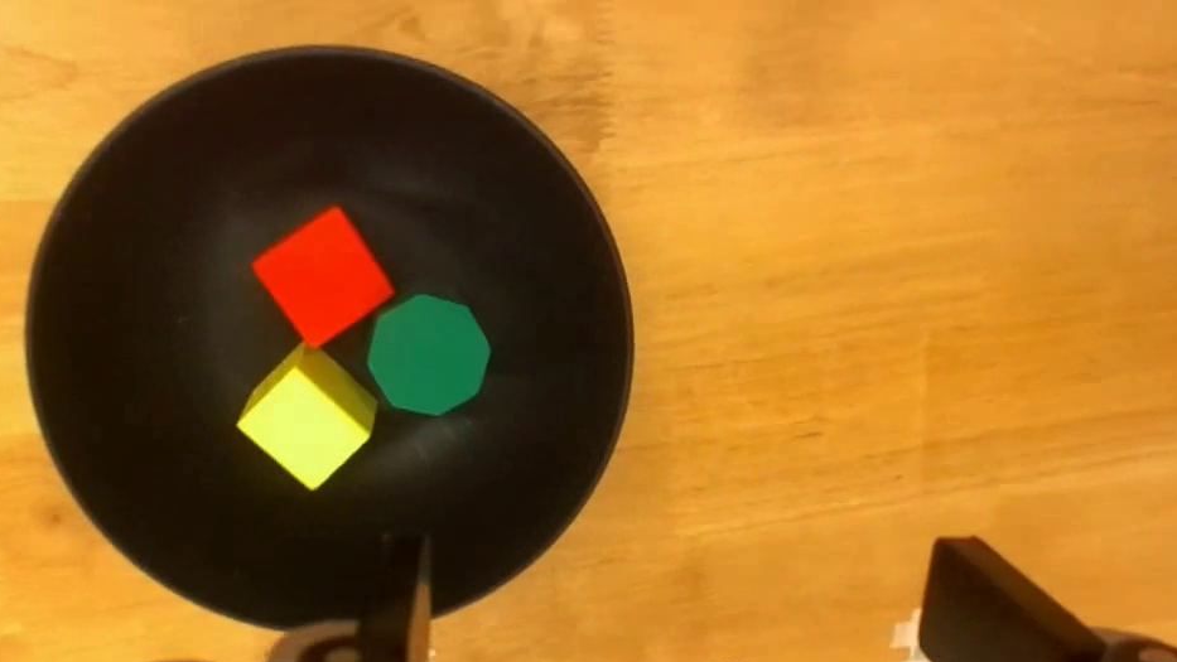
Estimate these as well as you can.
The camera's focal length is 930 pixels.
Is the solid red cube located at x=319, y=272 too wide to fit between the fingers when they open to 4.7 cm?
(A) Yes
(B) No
B
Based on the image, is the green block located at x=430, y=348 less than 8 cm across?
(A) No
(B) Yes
B
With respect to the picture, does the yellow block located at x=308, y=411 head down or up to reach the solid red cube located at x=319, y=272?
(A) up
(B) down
A
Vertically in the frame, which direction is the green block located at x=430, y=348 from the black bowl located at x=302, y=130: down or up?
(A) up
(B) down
B
